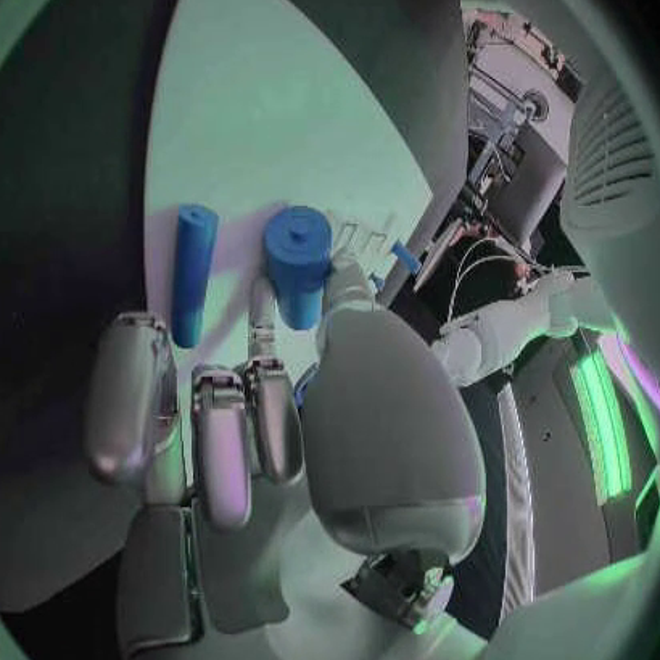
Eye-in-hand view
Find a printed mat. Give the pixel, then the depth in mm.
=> I can't tell, because I don't see any printed mat.
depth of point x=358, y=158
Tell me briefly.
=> The range from the camera to point x=358, y=158 is 129 mm.
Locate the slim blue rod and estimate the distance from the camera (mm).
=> x=192, y=272, 69 mm
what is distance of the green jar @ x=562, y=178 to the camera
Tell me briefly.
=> I don't see the green jar anywhere in the frame.
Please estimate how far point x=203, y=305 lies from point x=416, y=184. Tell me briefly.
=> The direct distance between point x=203, y=305 and point x=416, y=184 works out to 251 mm.
